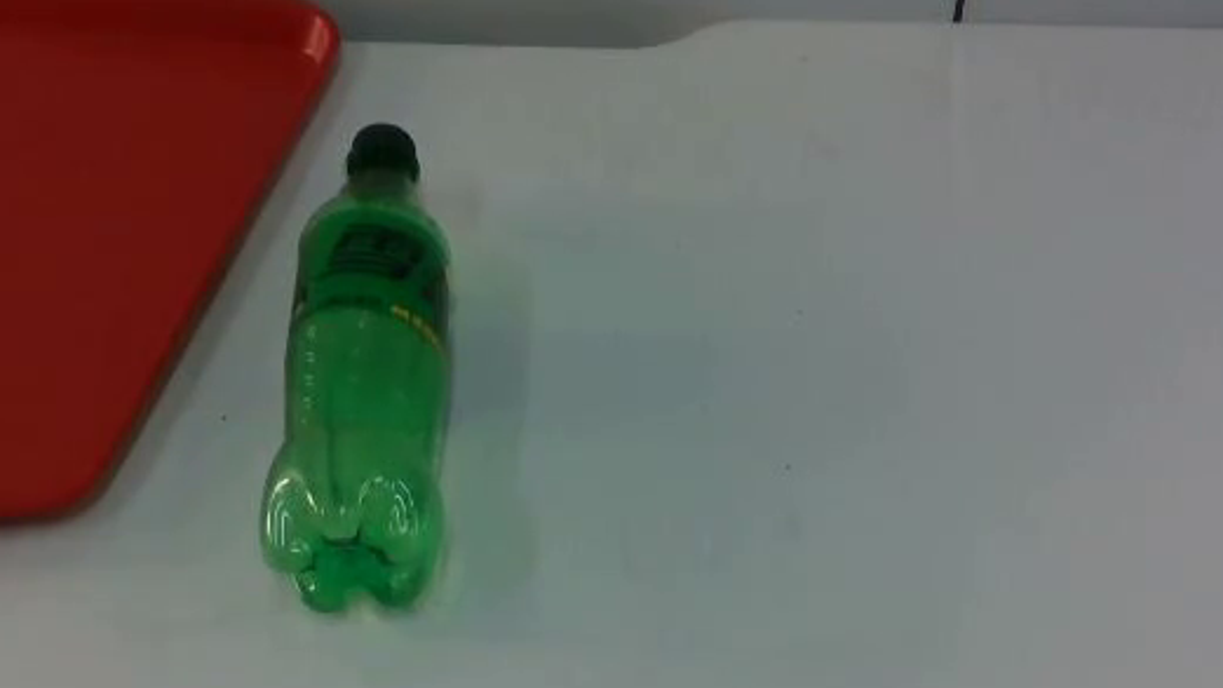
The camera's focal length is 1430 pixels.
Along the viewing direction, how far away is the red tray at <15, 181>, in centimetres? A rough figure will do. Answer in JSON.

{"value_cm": 67}

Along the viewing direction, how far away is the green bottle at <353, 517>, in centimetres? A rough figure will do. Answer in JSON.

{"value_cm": 46}

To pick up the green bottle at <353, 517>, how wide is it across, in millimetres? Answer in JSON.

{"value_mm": 58}

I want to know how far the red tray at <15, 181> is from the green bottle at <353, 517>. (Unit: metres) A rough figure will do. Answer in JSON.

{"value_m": 0.32}

